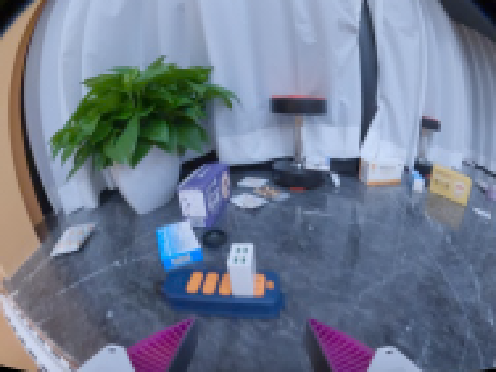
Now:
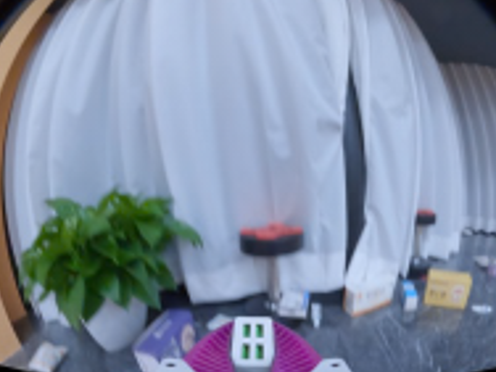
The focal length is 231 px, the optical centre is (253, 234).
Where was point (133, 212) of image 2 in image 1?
[181, 72]
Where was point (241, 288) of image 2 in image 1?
[267, 152]
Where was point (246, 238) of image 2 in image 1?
[277, 99]
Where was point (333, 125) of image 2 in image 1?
[351, 27]
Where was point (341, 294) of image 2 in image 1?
[357, 163]
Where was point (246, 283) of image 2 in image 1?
[272, 148]
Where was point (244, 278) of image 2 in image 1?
[270, 143]
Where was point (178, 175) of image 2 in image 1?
[218, 50]
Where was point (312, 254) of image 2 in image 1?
[332, 126]
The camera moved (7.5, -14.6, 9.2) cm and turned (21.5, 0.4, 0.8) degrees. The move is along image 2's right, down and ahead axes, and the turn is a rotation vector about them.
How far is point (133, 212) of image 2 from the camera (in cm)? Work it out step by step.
In image 1: (181, 72)
Lens distortion: too large to triangulate
Estimated depth ≈ 43.8 cm
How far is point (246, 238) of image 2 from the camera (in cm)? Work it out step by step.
In image 1: (277, 99)
Lens distortion: too large to triangulate
Estimated depth ≈ 54.8 cm
